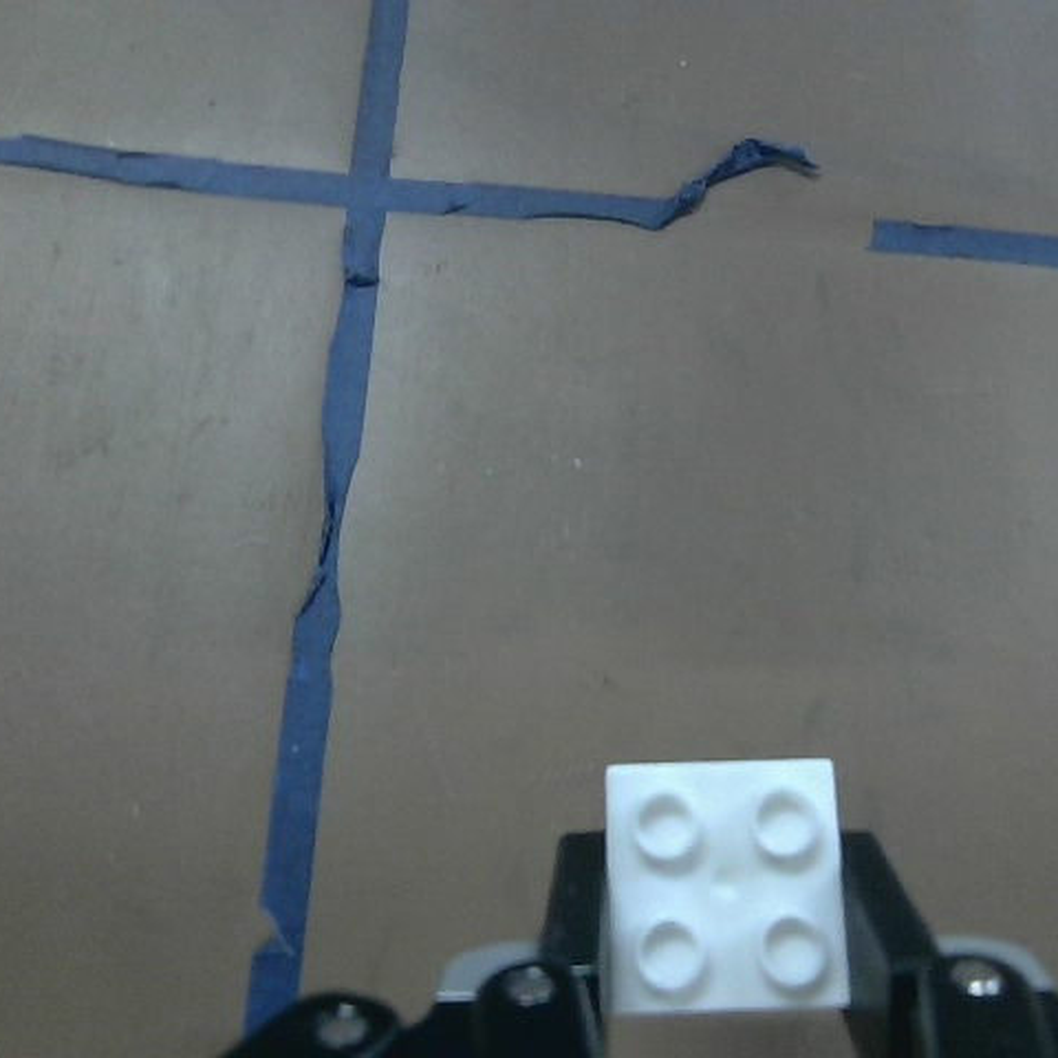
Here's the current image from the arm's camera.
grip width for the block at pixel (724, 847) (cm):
3.1
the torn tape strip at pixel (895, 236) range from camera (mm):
281
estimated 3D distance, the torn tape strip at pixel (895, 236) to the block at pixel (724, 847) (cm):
19.7
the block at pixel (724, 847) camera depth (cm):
13.9
